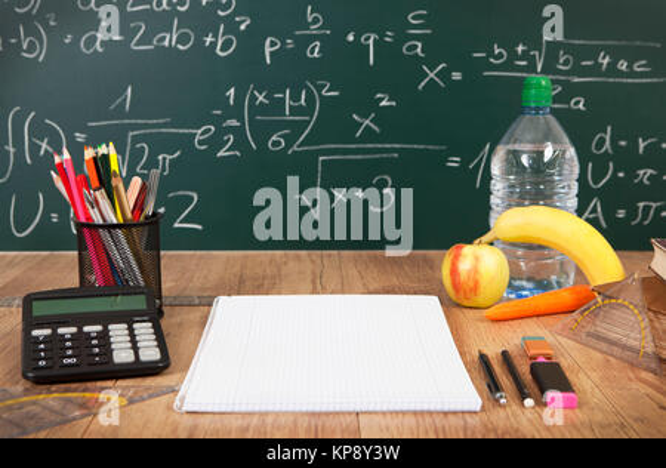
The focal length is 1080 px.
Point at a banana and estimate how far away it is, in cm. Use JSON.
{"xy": [560, 239], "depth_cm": 99.6}
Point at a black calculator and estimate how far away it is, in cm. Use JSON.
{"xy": [92, 335], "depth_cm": 84.5}
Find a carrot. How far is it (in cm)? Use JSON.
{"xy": [543, 304], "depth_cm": 96.6}
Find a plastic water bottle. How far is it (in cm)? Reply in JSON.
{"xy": [535, 184], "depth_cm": 120.1}
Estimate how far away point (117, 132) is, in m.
1.227
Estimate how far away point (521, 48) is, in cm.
121.6
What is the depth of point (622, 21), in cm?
121.4
